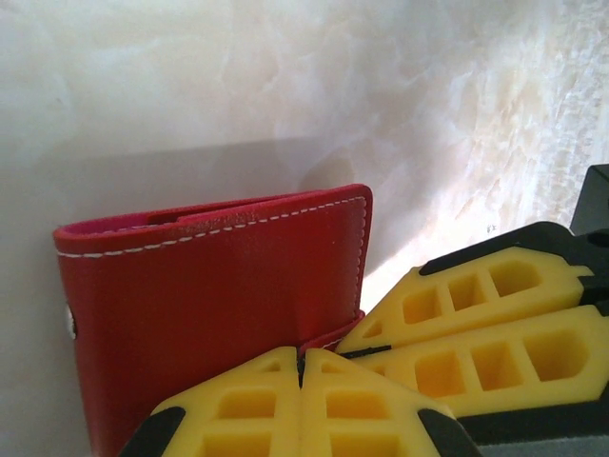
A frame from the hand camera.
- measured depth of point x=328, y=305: 10.0 centimeters
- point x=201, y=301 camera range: 7.3 centimeters
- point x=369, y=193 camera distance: 10.2 centimeters
